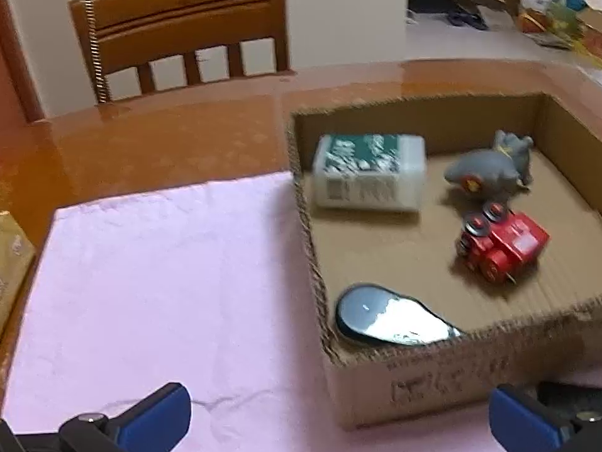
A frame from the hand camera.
Which side of the image has the red toy truck in it, left or right?
right
Where would you grab the red toy truck, its left or right side, to pull it in toward the middle of the image?
left
